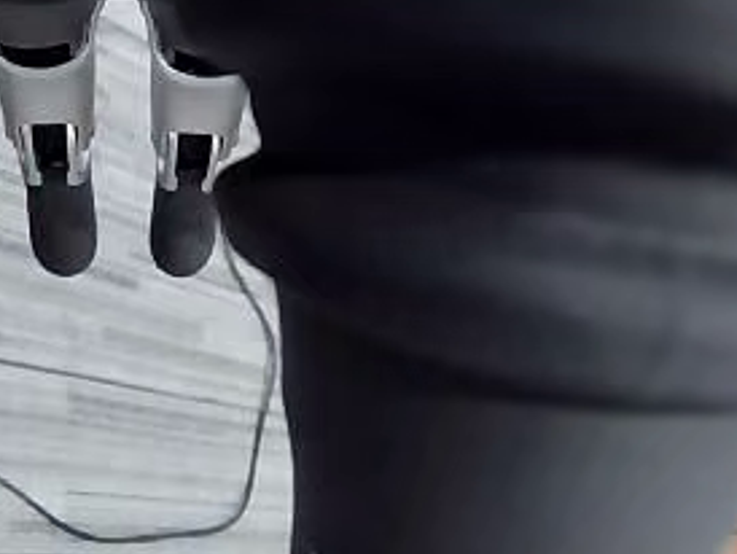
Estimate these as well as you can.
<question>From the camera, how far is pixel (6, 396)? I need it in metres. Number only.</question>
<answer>0.763</answer>
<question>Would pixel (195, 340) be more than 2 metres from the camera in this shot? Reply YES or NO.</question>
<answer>NO</answer>
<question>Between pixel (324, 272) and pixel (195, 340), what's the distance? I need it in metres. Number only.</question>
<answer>0.976</answer>
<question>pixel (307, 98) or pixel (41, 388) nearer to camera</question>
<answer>pixel (307, 98)</answer>
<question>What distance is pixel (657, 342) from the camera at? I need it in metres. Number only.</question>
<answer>0.062</answer>
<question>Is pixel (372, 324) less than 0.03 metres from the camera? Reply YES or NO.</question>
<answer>NO</answer>
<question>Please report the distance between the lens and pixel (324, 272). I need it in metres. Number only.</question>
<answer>0.064</answer>
